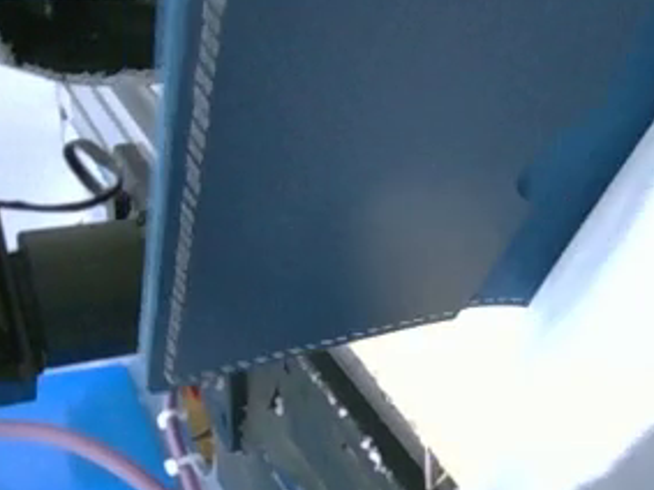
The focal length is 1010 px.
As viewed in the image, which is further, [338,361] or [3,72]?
[3,72]

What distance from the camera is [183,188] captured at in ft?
0.380

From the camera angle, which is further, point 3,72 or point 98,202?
point 3,72

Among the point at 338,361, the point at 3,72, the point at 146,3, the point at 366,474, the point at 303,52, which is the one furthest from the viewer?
the point at 3,72

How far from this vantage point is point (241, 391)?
411mm

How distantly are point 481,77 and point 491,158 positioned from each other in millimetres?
14

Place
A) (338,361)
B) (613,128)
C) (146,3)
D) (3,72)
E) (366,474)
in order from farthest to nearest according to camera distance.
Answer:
1. (3,72)
2. (338,361)
3. (366,474)
4. (146,3)
5. (613,128)

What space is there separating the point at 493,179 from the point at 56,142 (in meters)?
0.664

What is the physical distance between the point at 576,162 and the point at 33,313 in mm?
362

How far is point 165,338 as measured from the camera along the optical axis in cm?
13.6

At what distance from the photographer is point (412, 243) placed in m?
0.135

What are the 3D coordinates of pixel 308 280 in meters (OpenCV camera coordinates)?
(-0.002, 0.005, 0.134)

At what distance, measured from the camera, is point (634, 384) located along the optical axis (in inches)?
4.28

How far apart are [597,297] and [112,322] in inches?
14.42

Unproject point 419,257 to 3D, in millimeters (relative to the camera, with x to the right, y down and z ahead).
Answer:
(13, 2, 137)

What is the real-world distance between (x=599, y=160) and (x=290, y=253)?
0.042 metres

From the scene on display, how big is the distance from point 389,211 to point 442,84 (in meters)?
0.020

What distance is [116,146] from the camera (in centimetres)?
56.5

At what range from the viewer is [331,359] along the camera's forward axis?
33.9 cm

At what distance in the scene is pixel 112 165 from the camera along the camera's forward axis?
558mm

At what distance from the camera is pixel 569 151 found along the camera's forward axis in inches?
5.07

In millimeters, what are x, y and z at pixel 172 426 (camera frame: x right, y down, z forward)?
(-79, 96, 547)
